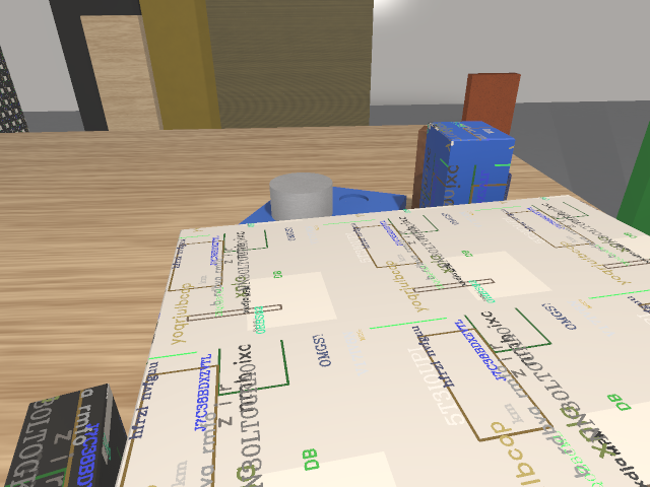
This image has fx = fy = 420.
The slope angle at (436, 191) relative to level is 90 deg.
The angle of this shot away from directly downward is 62 deg.
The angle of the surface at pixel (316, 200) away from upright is 0 deg.
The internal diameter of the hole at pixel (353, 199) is 2.7 cm.
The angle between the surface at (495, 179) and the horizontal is 90 deg.
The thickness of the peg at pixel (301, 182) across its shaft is 5.1 cm.
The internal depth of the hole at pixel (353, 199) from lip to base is 0.3 cm.
